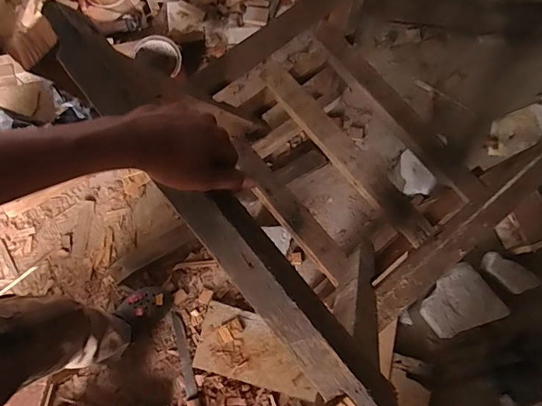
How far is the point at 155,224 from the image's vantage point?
4.223ft

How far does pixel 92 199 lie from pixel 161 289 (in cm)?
35.9

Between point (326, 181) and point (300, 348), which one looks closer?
point (300, 348)

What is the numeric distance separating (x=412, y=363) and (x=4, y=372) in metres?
1.01

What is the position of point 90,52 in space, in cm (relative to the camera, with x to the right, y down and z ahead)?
(-19.6, -16.3, 44.9)

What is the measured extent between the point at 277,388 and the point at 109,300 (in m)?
0.55

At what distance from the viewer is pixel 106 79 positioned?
45.6 centimetres

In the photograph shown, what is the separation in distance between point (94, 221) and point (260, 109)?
62.9cm

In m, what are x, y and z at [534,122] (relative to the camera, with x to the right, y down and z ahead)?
(0.864, -0.264, 1.428)

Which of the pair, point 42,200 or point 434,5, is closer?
point 42,200

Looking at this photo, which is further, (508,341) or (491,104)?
(491,104)

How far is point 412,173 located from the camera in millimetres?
1331

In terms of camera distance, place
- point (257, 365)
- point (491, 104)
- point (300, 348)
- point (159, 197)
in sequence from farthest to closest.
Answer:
point (491, 104), point (159, 197), point (257, 365), point (300, 348)

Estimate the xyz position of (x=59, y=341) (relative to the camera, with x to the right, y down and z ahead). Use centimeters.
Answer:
(-37.2, 24.3, 72.2)

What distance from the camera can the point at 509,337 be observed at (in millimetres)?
1270

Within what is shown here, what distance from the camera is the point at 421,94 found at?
1.43 m

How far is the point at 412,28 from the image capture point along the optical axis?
58.07 inches

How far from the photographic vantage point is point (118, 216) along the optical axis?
1.28 metres

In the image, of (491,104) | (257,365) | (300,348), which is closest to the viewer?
(300,348)

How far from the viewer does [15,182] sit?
341mm

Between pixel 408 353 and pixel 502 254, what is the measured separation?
42.1 centimetres

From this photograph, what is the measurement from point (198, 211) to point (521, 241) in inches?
47.91

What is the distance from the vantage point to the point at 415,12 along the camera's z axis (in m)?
1.49
